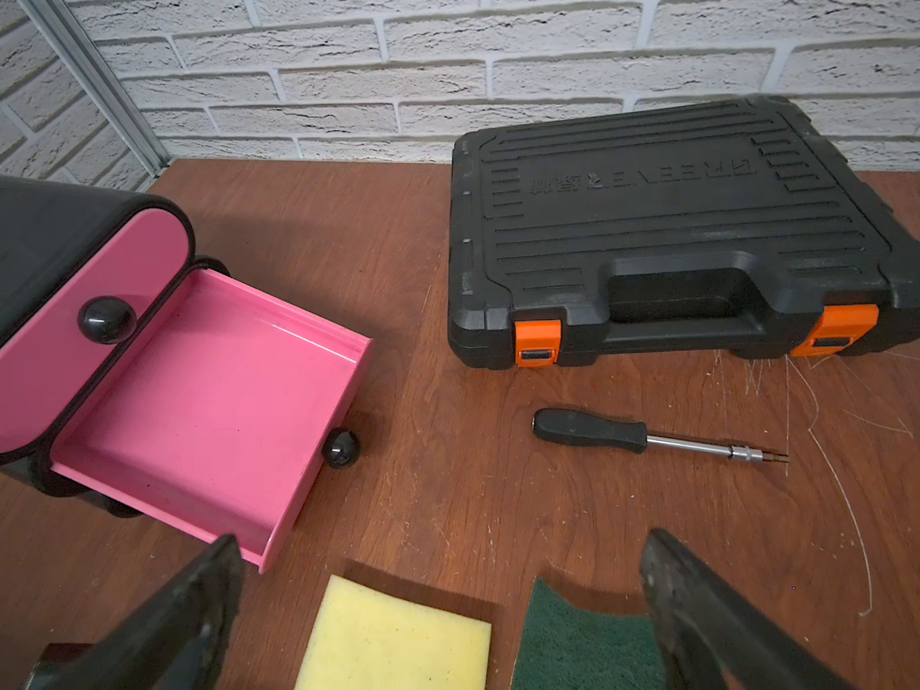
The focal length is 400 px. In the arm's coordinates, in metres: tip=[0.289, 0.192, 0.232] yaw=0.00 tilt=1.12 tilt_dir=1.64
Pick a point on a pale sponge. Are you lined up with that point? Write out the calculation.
Pale sponge: pixel (382, 641)
Going straight down, the gripper lands at: (487, 619)
Offset right in the picture ≈ -0.069 m
Offset up in the picture ≈ -0.011 m
Picture right, in the arm's axes = (cos(yaw), sin(yaw)) = (cos(0.00), sin(0.00)) = (1.000, 0.000)
Picture up, in the arm's axes = (-sin(yaw), cos(yaw)) = (0.000, 1.000)
Move = offset right × picture right + offset up × picture up = -0.069 × (1.000, 0.000) + (-0.011) × (0.000, 1.000) = (-0.069, -0.011) m
New position = tip + move = (0.289, 0.192) + (-0.069, -0.011) = (0.220, 0.181) m
Distance to move = √((-0.069)² + (-0.011)²) = 0.070 m
Lined up (within 0.02 m)? 0.070 ≥ 0.02, so no
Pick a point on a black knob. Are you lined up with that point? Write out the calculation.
Black knob: pixel (105, 320)
Going straight down, the gripper lands at: (487, 619)
Offset right in the picture ≈ -0.233 m
Offset up in the picture ≈ 0.142 m
Picture right, in the arm's axes = (cos(yaw), sin(yaw)) = (cos(0.00), sin(0.00)) = (1.000, 0.000)
Picture up, in the arm's axes = (-sin(yaw), cos(yaw)) = (0.000, 1.000)
Move = offset right × picture right + offset up × picture up = -0.233 × (1.000, 0.000) + 0.142 × (0.000, 1.000) = (-0.233, 0.142) m
New position = tip + move = (0.289, 0.192) + (-0.233, 0.142) = (0.056, 0.334) m
Distance to move = √((-0.233)² + 0.142²) = 0.273 m
Lined up (within 0.02 m)? 0.273 ≥ 0.02, so no
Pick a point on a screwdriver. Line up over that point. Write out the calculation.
Screwdriver: pixel (564, 427)
Going straight down, the gripper lands at: (487, 619)
Offset right in the picture ≈ 0.068 m
Offset up in the picture ≈ 0.119 m
Picture right, in the arm's axes = (cos(yaw), sin(yaw)) = (cos(0.00), sin(0.00)) = (1.000, 0.000)
Picture up, in the arm's axes = (-sin(yaw), cos(yaw)) = (0.000, 1.000)
Move = offset right × picture right + offset up × picture up = 0.068 × (1.000, 0.000) + 0.119 × (0.000, 1.000) = (0.068, 0.119) m
New position = tip + move = (0.289, 0.192) + (0.068, 0.119) = (0.357, 0.311) m
Distance to move = √(0.068² + 0.119²) = 0.137 m
Lined up before moving (within 0.02 m)? 0.137 ≥ 0.02, so no
